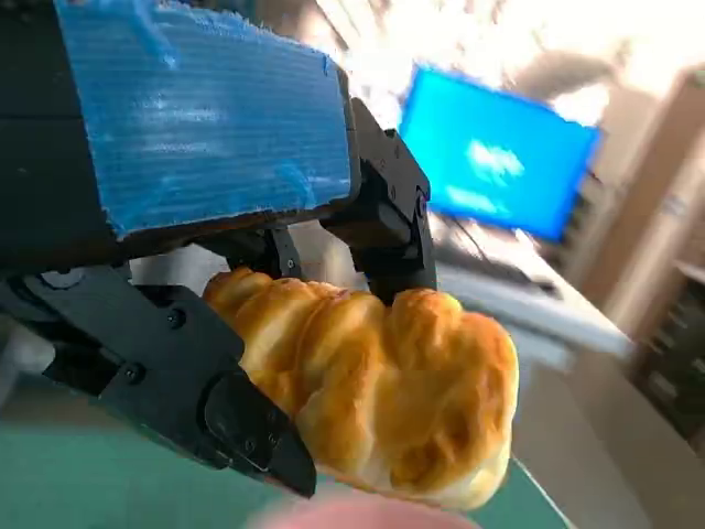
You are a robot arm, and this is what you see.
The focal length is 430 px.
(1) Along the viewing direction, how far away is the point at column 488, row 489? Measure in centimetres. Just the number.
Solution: 10.9
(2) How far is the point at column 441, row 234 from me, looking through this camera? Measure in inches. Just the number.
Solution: 45.8
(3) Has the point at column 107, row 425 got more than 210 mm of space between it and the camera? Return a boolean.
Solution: True
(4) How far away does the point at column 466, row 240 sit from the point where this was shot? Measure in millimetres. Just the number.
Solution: 1198
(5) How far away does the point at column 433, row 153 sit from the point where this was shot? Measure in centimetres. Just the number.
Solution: 105.6
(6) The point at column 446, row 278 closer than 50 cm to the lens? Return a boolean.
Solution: False
